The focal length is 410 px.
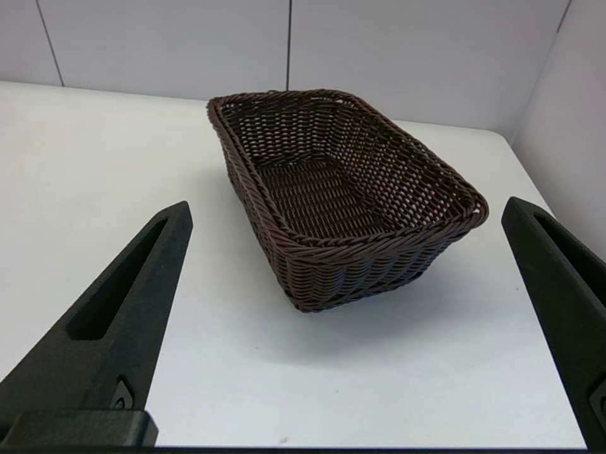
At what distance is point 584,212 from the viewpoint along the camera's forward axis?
1.562ft

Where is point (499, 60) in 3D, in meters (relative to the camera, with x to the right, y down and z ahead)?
(0.289, -0.245, 0.593)

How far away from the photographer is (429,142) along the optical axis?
616mm

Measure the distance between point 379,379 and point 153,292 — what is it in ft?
0.80

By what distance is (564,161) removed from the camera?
1.720ft

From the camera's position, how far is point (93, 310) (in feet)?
0.28

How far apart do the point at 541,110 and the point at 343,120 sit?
316mm

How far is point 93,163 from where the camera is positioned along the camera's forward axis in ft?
1.67

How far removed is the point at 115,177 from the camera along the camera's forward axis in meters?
0.49

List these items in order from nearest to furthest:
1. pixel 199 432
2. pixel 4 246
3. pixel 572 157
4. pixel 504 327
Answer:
pixel 199 432, pixel 504 327, pixel 4 246, pixel 572 157

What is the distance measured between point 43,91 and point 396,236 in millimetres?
671

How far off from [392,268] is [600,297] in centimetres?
23.8

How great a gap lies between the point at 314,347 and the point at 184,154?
1.104ft

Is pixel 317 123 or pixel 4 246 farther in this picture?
pixel 317 123

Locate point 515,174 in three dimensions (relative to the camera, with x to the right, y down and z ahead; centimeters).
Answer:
(29.0, -7.1, 55.1)

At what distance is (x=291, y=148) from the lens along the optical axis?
1.688 ft

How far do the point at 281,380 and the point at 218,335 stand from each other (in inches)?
2.51

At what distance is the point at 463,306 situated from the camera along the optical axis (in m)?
0.36

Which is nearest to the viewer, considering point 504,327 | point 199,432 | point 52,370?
point 52,370

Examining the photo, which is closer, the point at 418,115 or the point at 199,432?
the point at 199,432

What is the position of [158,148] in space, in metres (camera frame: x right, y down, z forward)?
(-0.195, -0.106, 0.552)

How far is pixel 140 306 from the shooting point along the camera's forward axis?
0.09 meters
